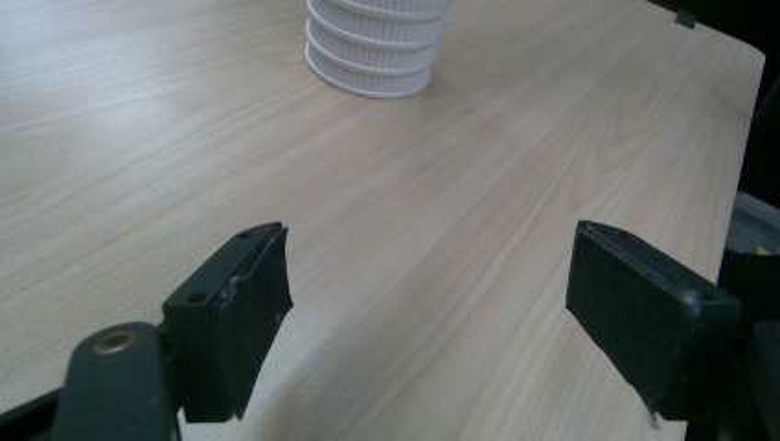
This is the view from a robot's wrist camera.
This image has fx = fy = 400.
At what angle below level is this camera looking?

48°

